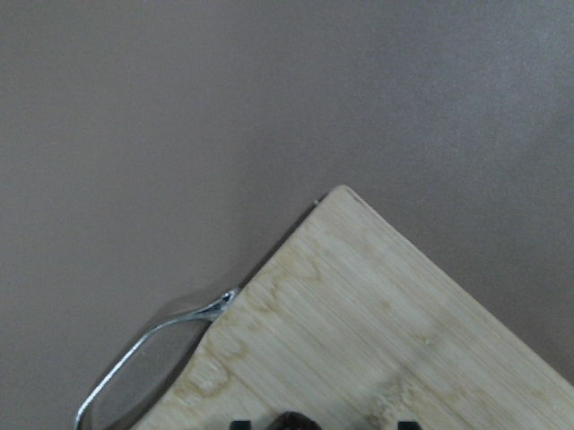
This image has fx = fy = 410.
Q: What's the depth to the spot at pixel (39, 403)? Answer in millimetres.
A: It's about 180 millimetres away.
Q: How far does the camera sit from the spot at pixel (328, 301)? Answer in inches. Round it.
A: 6 inches.
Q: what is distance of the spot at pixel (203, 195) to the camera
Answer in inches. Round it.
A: Somewhere near 7 inches.
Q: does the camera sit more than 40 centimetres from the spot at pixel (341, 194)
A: No.
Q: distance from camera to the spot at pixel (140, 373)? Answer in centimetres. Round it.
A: It's roughly 18 centimetres from the lens.
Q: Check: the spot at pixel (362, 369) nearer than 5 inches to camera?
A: No.
